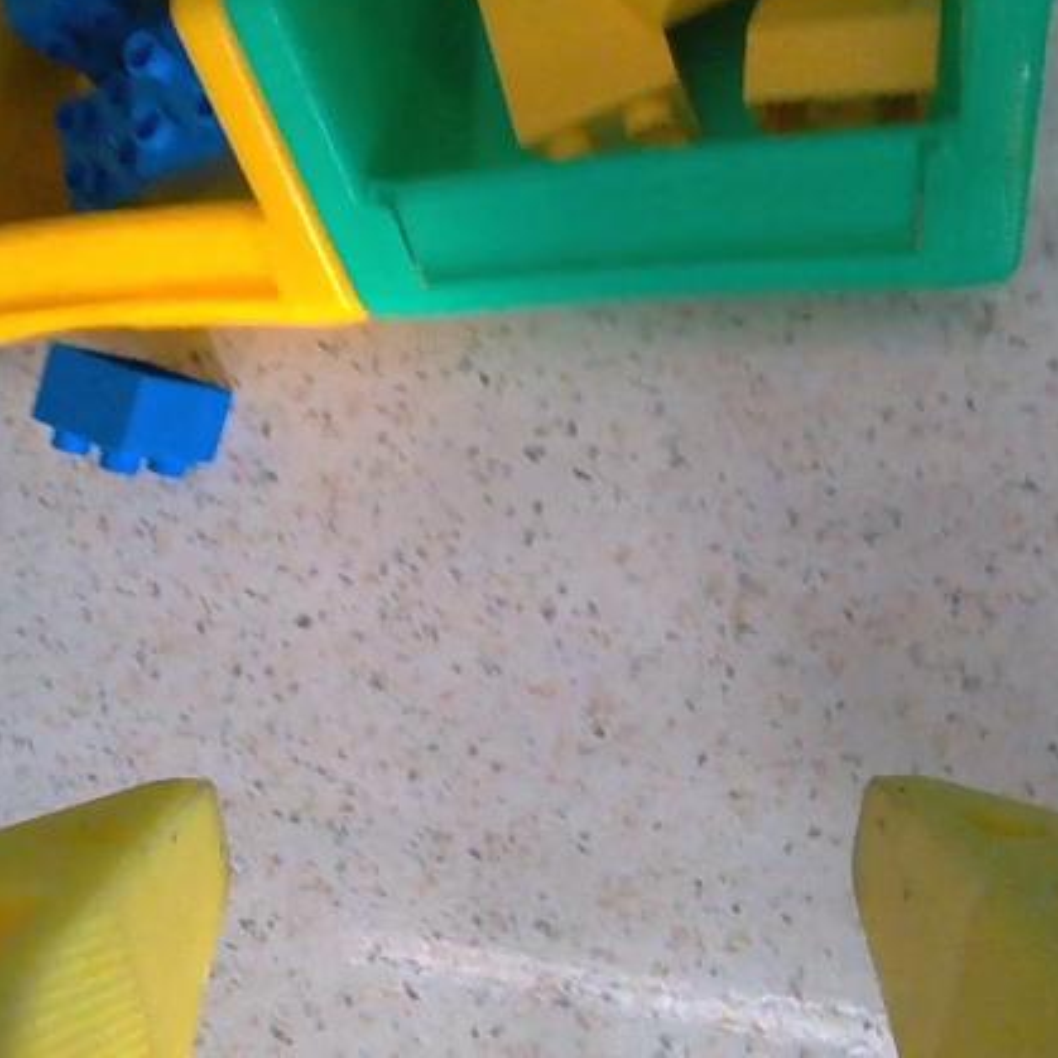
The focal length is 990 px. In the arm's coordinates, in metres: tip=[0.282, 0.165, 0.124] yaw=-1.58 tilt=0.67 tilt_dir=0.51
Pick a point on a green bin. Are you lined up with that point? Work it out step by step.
Green bin: at (672, 238)
Spot straight below the gripper: (746, 692)
Offset right in the picture ≈ -0.003 m
Offset up in the picture ≈ 0.081 m
Picture right, in the arm's axes = (cos(yaw), sin(yaw)) = (cos(-1.58), sin(-1.58)) = (-0.009, -1.000)
Picture up, in the arm's axes = (-sin(yaw), cos(yaw)) = (1.000, -0.009)
Move = offset right * picture right + offset up * picture up = -0.003 * (-0.009, -1.000) + 0.081 * (1.000, -0.009) = (0.081, 0.002) m
New position = tip + move = (0.282, 0.165) + (0.081, 0.002) = (0.363, 0.167) m
Length of the move = sqrt(0.081^2 + 0.002^2) = 0.081 m
Lined up (within 0.02 m)? 0.081 >= 0.02, so no
